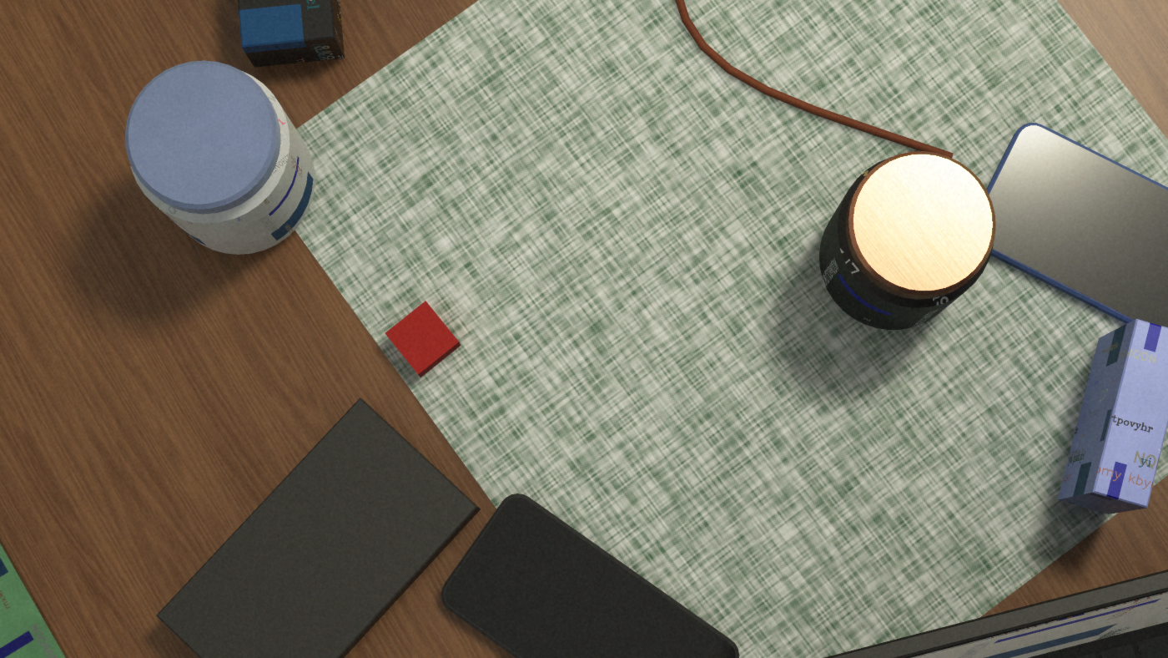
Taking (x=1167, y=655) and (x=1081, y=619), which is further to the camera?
(x=1167, y=655)

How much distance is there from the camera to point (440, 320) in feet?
3.205

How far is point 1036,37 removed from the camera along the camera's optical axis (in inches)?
39.78

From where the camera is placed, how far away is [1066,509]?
3.201ft

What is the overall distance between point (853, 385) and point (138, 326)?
0.372 meters

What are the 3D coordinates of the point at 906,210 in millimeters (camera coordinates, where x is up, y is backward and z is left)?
(55, -894, -151)

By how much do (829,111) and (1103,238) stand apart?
15.5 centimetres

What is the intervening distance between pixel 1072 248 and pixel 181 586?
0.489 meters

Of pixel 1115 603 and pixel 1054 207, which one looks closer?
pixel 1115 603

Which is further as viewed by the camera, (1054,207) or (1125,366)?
(1054,207)

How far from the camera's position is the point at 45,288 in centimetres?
99.6

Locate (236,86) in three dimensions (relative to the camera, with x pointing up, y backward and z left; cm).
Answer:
(11.4, -89.7, 16.3)

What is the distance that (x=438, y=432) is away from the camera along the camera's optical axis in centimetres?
98.4

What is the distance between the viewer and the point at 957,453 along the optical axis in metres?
0.980

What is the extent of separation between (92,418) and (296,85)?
0.669ft

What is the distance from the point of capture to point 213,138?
0.894 metres

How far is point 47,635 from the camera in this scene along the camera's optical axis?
67.93 inches

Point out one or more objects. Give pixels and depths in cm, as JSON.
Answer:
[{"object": "jar", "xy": [219, 157], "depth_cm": 89.2}]
